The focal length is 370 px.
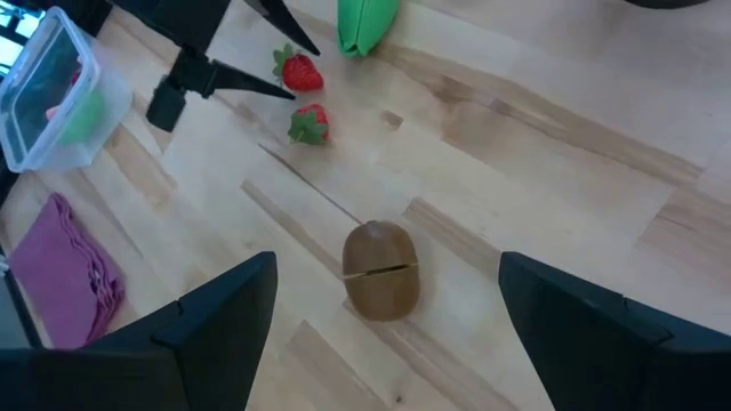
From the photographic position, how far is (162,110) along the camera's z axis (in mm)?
271

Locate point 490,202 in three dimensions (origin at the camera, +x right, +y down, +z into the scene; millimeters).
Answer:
(85, 0, 249)

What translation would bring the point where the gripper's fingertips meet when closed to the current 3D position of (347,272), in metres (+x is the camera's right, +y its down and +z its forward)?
(-0.021, 0.026, 0.131)

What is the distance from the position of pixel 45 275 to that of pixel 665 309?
2.013ft

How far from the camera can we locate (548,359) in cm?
8.6

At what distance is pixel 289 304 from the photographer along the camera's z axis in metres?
0.30

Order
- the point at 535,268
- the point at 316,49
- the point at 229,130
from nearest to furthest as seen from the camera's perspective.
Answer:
the point at 535,268 → the point at 316,49 → the point at 229,130

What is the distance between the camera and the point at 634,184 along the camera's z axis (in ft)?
0.70

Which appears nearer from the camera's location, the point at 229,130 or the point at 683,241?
the point at 683,241

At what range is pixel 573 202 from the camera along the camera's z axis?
8.93 inches

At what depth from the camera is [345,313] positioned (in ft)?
0.92

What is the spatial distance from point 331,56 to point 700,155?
0.903 feet

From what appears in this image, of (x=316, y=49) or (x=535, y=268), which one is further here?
(x=316, y=49)

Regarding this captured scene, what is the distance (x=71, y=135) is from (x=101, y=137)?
0.04 meters

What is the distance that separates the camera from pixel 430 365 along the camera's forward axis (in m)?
0.25

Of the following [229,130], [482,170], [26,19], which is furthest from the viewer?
[26,19]

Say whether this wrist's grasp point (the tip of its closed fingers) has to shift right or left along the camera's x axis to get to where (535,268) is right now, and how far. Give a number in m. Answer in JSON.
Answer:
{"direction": "right", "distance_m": 0.033}

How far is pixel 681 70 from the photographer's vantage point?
21.5cm

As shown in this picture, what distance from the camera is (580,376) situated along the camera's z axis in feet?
0.25

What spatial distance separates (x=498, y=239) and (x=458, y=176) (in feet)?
0.17

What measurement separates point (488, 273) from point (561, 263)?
0.04 meters

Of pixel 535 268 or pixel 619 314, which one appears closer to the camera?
pixel 619 314

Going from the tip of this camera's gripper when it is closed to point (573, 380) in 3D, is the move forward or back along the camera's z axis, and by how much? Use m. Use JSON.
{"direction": "back", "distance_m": 0.031}

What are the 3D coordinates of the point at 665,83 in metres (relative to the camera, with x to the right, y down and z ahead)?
(0.179, -0.071, 0.217)

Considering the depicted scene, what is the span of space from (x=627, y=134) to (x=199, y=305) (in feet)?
0.82

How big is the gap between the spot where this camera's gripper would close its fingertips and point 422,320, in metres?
0.16

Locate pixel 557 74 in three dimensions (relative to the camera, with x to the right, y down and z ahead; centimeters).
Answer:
(12.9, -8.6, 24.5)
